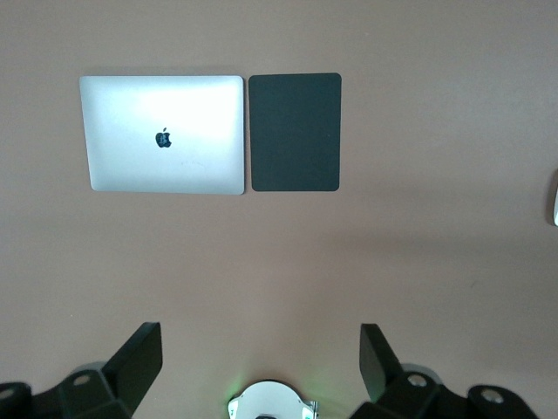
> I want to know how far the spot at pixel (250, 234) is from the camera.
65.7 cm.
> Depth-wise, the spot at pixel (173, 291) or the spot at pixel (171, 30): which comes first?
The spot at pixel (171, 30).
> How far does the spot at pixel (489, 107) lie from the point of view of this shot?
58.1 cm.
